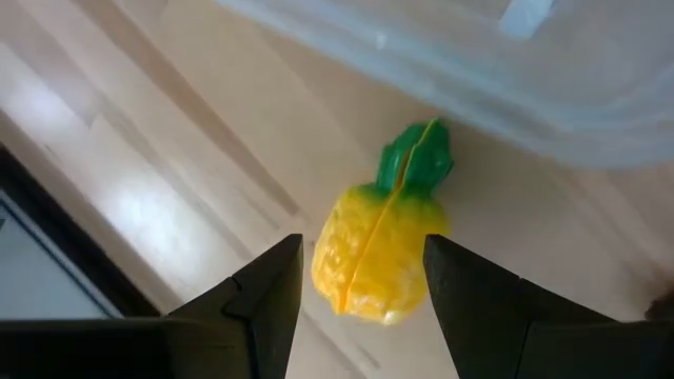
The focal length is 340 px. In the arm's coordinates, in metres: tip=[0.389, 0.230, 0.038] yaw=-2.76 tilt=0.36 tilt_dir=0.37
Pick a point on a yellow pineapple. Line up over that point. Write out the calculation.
Yellow pineapple: pixel (381, 244)
Going straight down, the gripper lands at: (374, 245)
Error right in the picture ≈ 0.002 m
Error up in the picture ≈ 0.000 m
Picture right, in the arm's axes = (cos(yaw), sin(yaw)) = (cos(-2.76), sin(-2.76)) = (-0.928, -0.372)
Picture up, in the arm's axes = (-sin(yaw), cos(yaw)) = (0.372, -0.928)
Move = error right × picture right + error up × picture up = 0.002 × (-0.928, -0.372) + 0.000 × (0.372, -0.928) = (-0.002, -0.001) m
Target = tip + move = (0.389, 0.230) + (-0.002, -0.001) = (0.387, 0.229) m
Length of the move = √((-0.002)² + (-0.001)²) = 0.002 m
Lined up before the move (within 0.02 m)? 0.002 < 0.02, so yes
